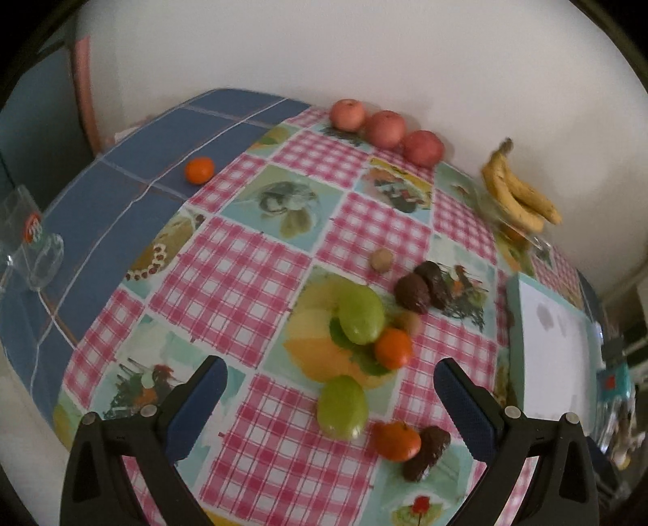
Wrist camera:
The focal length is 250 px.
(1) Suppose you skip the small tan fruit at (x=382, y=260) except when it is farther from the camera than the green fruit at (x=342, y=407). Do you skip the small tan fruit at (x=382, y=260)?
Solution: no
(2) Scanning the photo from top to bottom, do you reach the dark brown fruit at (x=427, y=453) after the small tan fruit at (x=382, y=260)?
Solution: yes
(3) Is the lone orange at (x=199, y=170)'s center x pixel coordinate greater than the green fruit at (x=342, y=407)'s?
Solution: no
(4) If the box drawn around the lone orange at (x=199, y=170) is expanded until it covers the green fruit at (x=342, y=407) too, which vertical edge of the box stays where it was, the right or left one?
Solution: left
(5) At a constant speed, which of the lone orange at (x=199, y=170) or the dark brown fruit at (x=427, y=453) would the camera reach sooner if heading straight for it?
Solution: the dark brown fruit
(6) First claim: the dark brown fruit at (x=427, y=453) is nearer the camera than the small tan fruit at (x=382, y=260). Second claim: the small tan fruit at (x=382, y=260) is nearer the camera than the dark brown fruit at (x=427, y=453). Which is false, the second claim or the first claim?
Solution: the second claim
